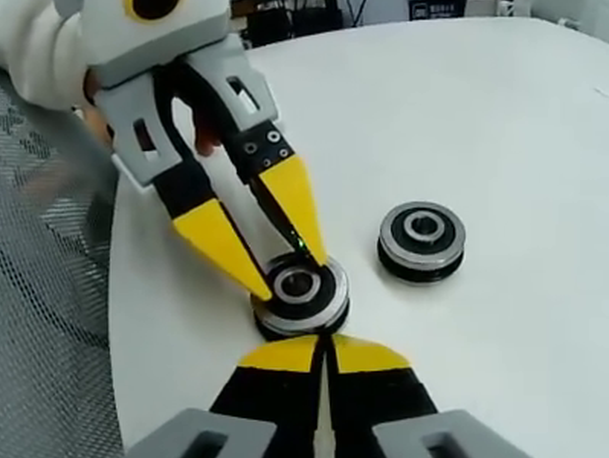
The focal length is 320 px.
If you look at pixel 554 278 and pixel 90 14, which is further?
pixel 554 278

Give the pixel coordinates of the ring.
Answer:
(335,306)

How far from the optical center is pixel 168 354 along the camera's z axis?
5.29 inches

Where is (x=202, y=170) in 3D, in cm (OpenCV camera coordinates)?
(-4.2, -2.3, 12.7)

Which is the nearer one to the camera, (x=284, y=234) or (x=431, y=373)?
(x=431, y=373)

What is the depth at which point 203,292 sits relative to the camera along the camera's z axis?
0.520 ft

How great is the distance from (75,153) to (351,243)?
247mm

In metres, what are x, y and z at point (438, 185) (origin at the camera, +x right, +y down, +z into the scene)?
(0.085, -0.026, 0.191)

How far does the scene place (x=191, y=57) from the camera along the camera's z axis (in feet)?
0.447

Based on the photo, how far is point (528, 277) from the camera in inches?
5.23

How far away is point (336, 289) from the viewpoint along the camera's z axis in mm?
129

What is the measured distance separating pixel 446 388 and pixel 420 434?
0.223ft

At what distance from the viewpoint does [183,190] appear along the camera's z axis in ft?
0.405

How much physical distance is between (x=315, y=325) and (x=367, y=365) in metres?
0.037

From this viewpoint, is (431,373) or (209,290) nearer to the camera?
(431,373)

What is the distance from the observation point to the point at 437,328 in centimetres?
12.7

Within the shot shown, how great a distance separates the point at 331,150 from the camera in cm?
23.6

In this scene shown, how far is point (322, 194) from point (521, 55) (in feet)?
1.504
